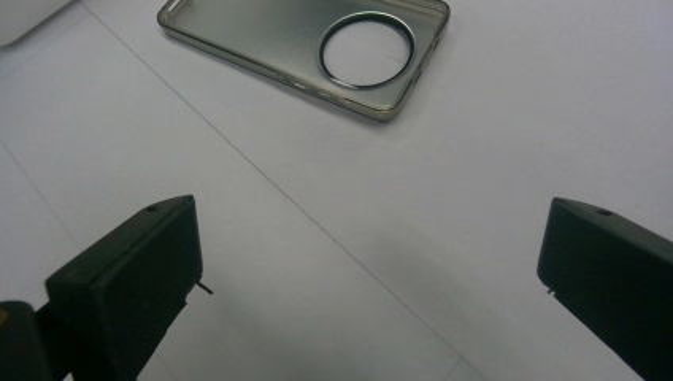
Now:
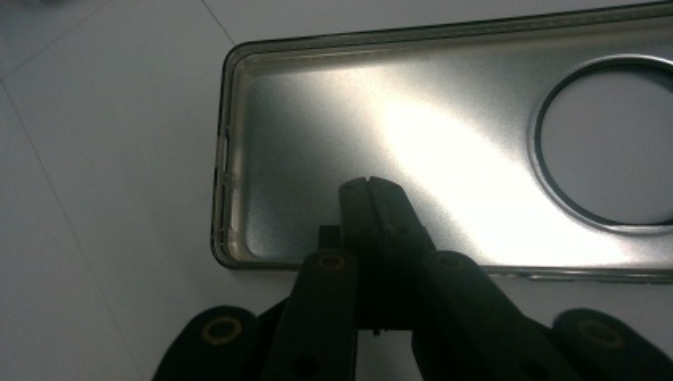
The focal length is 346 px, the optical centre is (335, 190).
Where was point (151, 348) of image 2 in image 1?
[92, 239]
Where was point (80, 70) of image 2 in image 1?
[31, 86]
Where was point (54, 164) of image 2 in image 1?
[15, 145]
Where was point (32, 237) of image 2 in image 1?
[0, 193]
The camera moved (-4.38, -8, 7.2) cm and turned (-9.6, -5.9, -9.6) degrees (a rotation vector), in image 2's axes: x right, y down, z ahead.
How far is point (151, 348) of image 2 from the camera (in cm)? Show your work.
Match in image 1: (92, 239)
Lens distortion: small
Without the rotation = (92, 239) rotated by (9.6, 5.9, 9.6) degrees = (142, 144)
Disparity in y = 144 - 348 = -204 px
Pixels from centre = 144 - 190 = -46 px
Depth = (focal length * move down - pixels from centre * move ahead) / disparity = (346 * (-8) - (-46) * 7.2) / (-204) = (-2768 - (-331.2)) / (-204) = -2436.8 / (-204) = 11.9 cm
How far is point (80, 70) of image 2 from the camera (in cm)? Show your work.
Match in image 1: (31, 86)
Lens distortion: small
Without the rotation = (31, 86) rotated by (9.6, 5.9, 9.6) degrees = (95, -17)
Disparity in y = -17 - 70 = -87 px
Pixels from centre = -17 - 190 = -207 px
Depth = (focal length * move down - pixels from centre * move ahead) / disparity = (346 * (-8) - (-207) * 7.2) / (-87) = (-2768 - (-1490.4)) / (-87) = -1277.6 / (-87) = 14.7 cm
